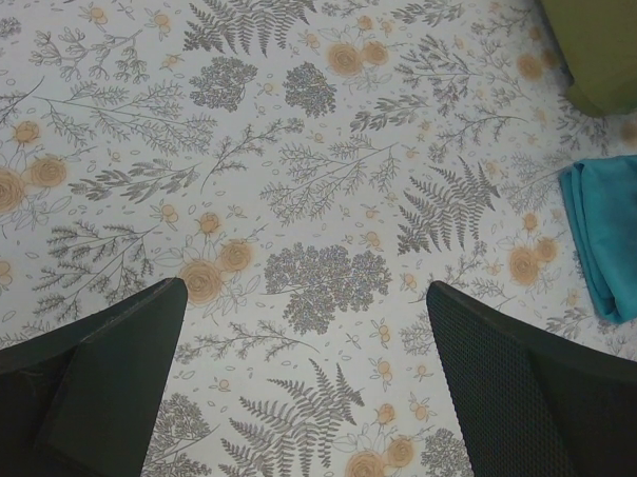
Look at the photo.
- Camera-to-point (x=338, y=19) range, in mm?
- 464 mm.
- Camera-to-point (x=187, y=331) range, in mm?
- 361 mm.
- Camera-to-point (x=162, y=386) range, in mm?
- 129 mm.
